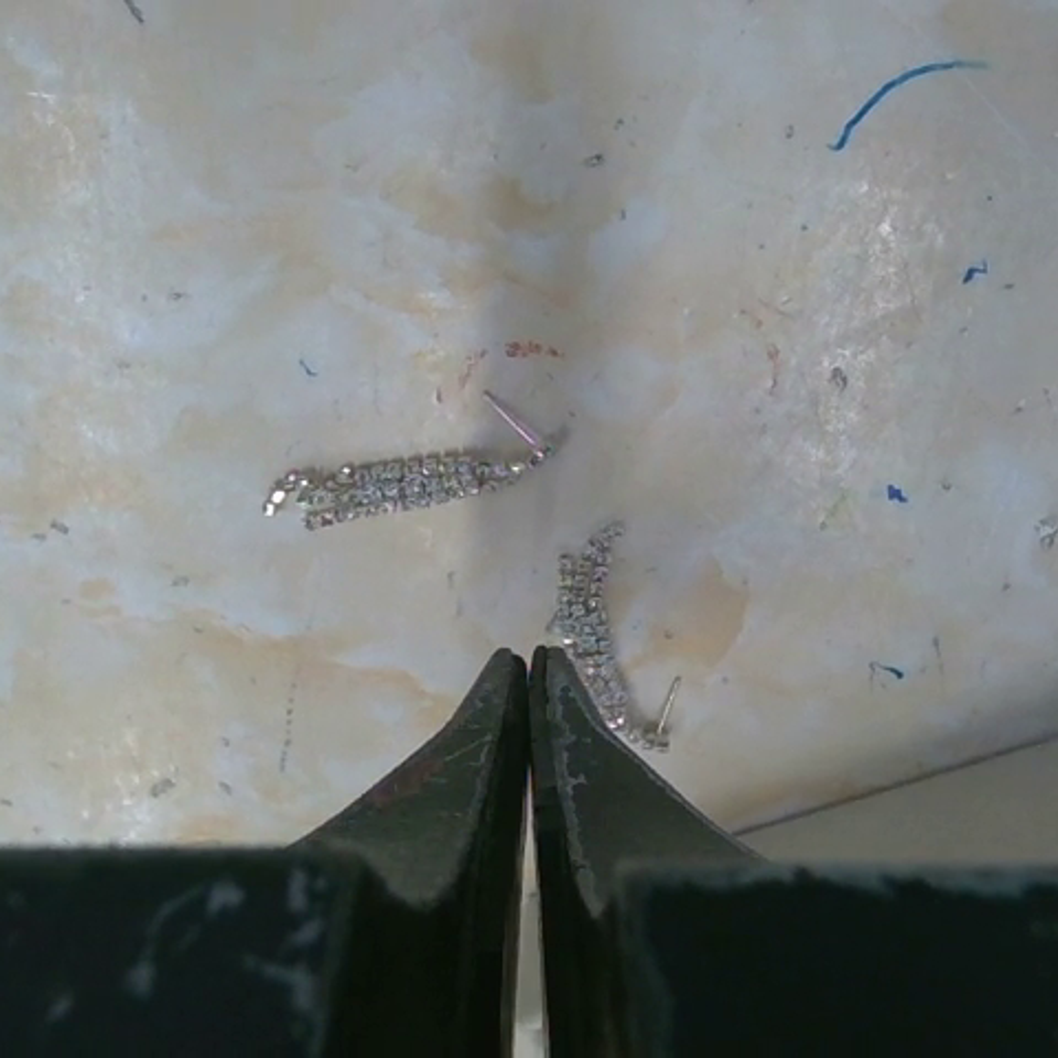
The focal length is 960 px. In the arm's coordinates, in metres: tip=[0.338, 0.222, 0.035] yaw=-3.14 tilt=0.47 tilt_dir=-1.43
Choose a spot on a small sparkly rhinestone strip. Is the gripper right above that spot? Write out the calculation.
Small sparkly rhinestone strip: at (578, 622)
Where the gripper would land: (539, 612)
Gap right in the picture ~ 0.006 m
Gap up in the picture ~ -0.002 m
Picture right, in the arm's axes = (cos(yaw), sin(yaw)) = (cos(-3.14), sin(-3.14)) = (-1.000, -0.002)
Picture up, in the arm's axes = (-sin(yaw), cos(yaw)) = (0.002, -1.000)
Move = gap right * picture right + gap up * picture up = 0.006 * (-1.000, -0.002) + (-0.002) * (0.002, -1.000) = (-0.006, 0.002) m
Target = tip + move = (0.338, 0.222) + (-0.006, 0.002) = (0.332, 0.224) m
Distance to move = sqrt((-0.006)**2 + 0.002**2) = 0.006 m
Lined up (within 0.02 m)? 0.006 < 0.02, so yes
